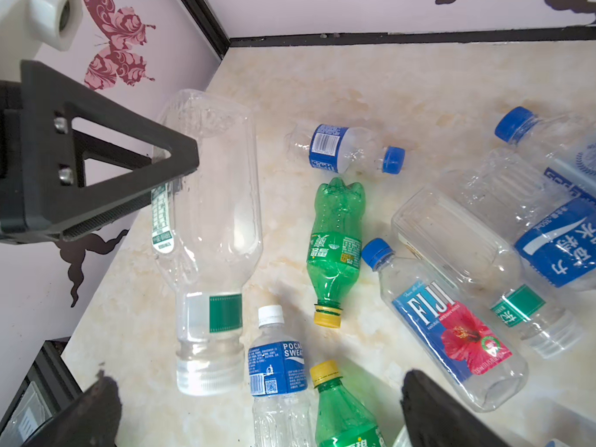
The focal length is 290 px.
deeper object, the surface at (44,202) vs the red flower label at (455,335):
The red flower label at (455,335).
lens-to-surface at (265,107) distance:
54 cm.
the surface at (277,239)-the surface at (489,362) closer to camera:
The surface at (489,362).
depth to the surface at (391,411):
32 cm.
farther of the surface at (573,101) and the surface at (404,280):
The surface at (573,101).
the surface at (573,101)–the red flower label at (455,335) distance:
28 cm.
